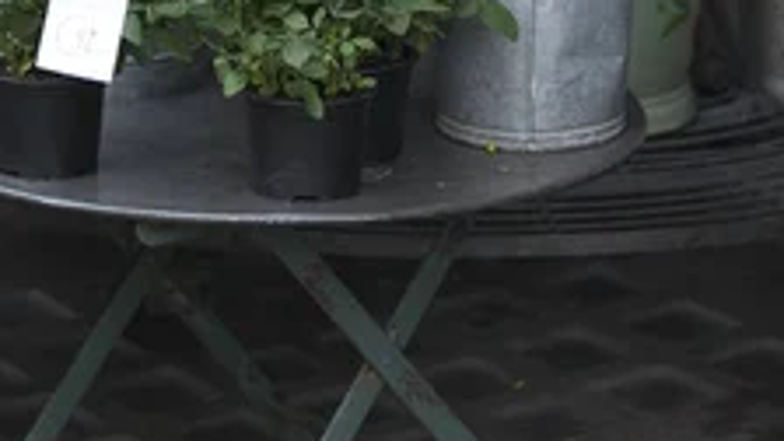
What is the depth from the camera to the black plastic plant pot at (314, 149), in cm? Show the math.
Edges: (249, 147), (365, 147)
Physical size parallel to the image plane ≈ 11.9 cm
Apparent size = 365 - 249 = 116 px
Focal length ≈ 3810 px
Distance from the camera = focal length · physical size / apparent size = 3810 · 11.9 / 116 = 390.9 cm
